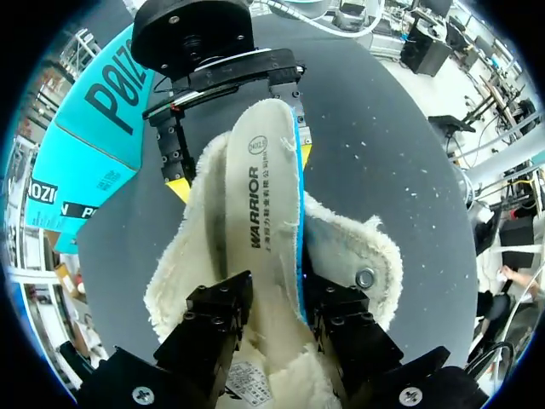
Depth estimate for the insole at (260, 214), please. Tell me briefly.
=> 0.109 m.
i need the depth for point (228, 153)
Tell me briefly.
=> Somewhere near 0.125 m.
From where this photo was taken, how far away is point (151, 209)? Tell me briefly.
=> I'd say 0.176 m.
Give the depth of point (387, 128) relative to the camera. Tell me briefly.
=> 0.167 m.
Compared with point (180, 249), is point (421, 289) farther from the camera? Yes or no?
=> yes
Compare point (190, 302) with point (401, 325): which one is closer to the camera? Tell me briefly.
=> Point (190, 302) is nearer the lens.
